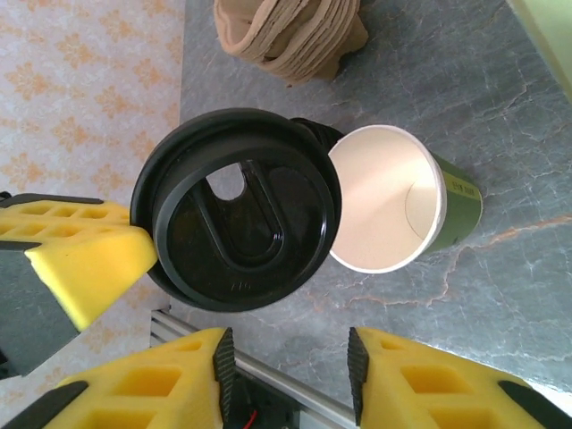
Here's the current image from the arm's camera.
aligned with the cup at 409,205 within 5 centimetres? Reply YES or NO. NO.
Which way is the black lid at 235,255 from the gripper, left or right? Left.
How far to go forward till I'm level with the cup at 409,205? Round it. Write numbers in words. Twenty centimetres.
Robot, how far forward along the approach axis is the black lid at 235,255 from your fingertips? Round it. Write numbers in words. Five centimetres.
